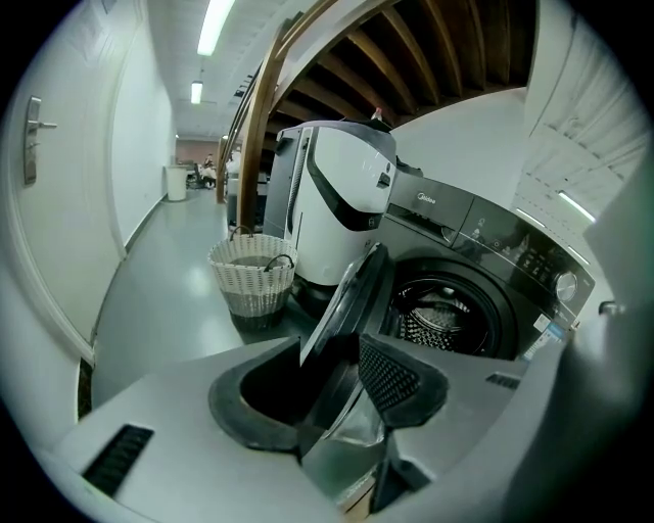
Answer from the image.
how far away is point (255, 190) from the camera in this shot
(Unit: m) About 1.301m.
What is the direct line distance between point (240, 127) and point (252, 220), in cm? About 133.2cm.
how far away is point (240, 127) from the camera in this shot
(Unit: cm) About 143.1cm.
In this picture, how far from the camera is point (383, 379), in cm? About 6.8cm.
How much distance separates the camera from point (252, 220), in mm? About 1437mm.
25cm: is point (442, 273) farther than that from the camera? Yes.
